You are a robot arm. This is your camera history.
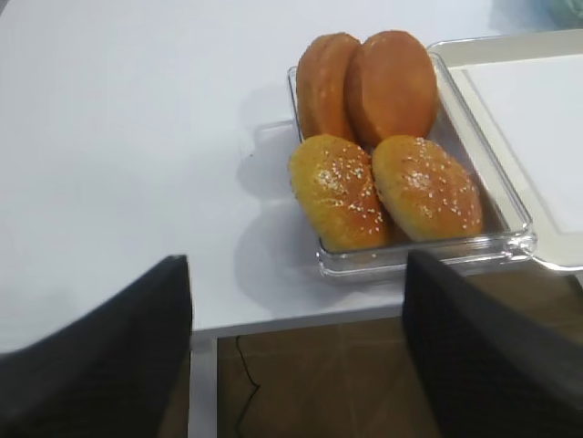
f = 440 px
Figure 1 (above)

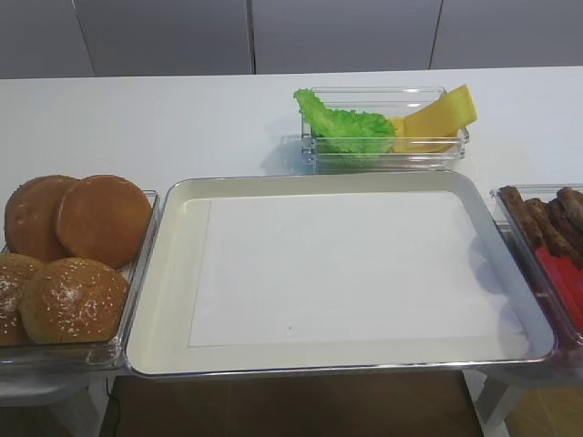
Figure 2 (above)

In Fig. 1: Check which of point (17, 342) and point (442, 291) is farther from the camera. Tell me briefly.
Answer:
That would be point (17, 342).
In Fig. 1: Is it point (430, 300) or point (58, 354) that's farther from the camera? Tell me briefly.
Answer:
Point (430, 300), by depth.
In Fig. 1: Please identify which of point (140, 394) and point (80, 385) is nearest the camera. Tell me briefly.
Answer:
Point (80, 385) is the nearer one.
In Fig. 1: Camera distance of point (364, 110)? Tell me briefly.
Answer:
Roughly 30.8 cm.
